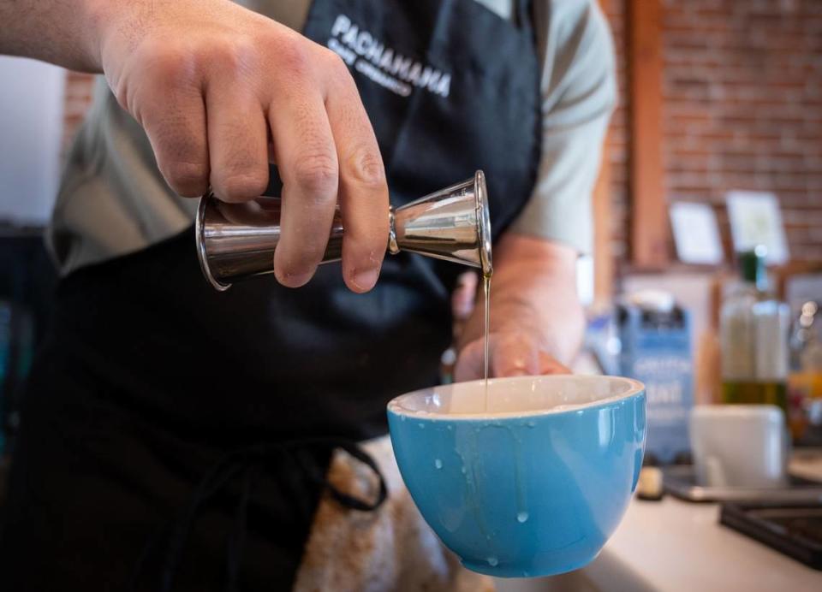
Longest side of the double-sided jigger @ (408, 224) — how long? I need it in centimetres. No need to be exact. 13 centimetres or so.
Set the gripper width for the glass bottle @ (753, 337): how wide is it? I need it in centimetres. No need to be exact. Somewhere near 6 centimetres.
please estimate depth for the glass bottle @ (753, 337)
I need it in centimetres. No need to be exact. Depth: 97 centimetres.
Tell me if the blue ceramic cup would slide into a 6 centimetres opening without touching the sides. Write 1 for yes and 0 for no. 0
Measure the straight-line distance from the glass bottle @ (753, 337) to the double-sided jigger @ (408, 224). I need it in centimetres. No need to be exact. Roughly 59 centimetres.
